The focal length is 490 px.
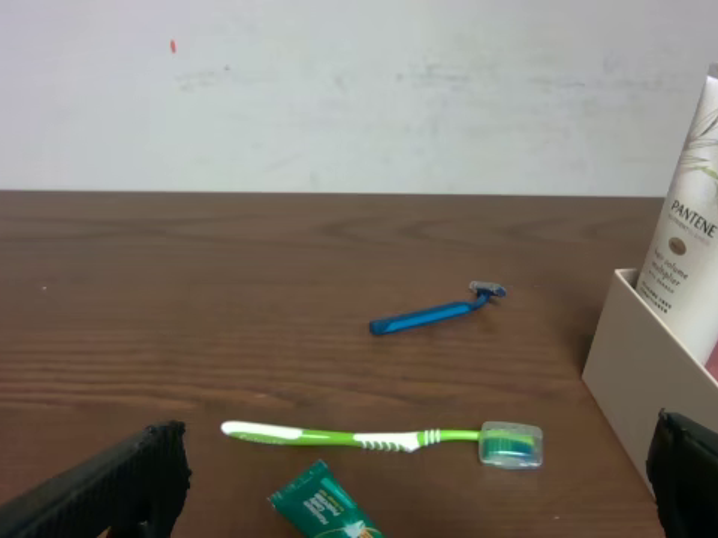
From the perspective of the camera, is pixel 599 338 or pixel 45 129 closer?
pixel 599 338

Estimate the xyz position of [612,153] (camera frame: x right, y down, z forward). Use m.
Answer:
(0.314, -0.144, 0.572)

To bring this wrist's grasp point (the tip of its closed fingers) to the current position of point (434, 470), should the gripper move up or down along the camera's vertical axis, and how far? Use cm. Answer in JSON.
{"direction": "down", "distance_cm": 8.2}

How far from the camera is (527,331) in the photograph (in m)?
0.38

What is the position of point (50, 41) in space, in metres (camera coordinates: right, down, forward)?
(-0.320, -0.238, 0.537)

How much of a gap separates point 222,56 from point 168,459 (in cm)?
52.7

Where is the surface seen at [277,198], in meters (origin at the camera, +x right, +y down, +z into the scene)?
(-0.097, -0.086, 0.603)

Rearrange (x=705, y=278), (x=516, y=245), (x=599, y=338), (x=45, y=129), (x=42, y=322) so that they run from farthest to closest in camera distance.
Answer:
1. (x=45, y=129)
2. (x=516, y=245)
3. (x=42, y=322)
4. (x=599, y=338)
5. (x=705, y=278)

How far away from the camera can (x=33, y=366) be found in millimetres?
361

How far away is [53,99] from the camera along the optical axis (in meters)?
0.57

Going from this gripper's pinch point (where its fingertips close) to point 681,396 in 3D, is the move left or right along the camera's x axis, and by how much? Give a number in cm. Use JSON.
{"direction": "right", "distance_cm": 15.0}

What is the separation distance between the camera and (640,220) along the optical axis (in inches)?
21.55

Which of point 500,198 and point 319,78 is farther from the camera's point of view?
point 500,198

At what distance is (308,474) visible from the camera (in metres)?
0.27

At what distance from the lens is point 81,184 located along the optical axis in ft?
2.05

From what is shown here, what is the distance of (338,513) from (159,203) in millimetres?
457

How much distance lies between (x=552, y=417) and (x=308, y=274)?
0.25m

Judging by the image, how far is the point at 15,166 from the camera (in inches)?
24.21

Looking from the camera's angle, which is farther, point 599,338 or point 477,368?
point 477,368

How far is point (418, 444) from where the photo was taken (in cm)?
28.5

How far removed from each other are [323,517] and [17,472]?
177 millimetres

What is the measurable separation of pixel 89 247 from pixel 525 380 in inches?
16.87

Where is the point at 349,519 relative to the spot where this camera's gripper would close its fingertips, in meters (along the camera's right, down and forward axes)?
(-0.013, 0.090, 0.145)

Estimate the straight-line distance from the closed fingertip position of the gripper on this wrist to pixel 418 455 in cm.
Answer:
20.7

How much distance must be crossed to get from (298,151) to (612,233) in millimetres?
376

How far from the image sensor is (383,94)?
21.64 inches

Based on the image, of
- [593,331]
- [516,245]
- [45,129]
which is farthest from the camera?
[45,129]
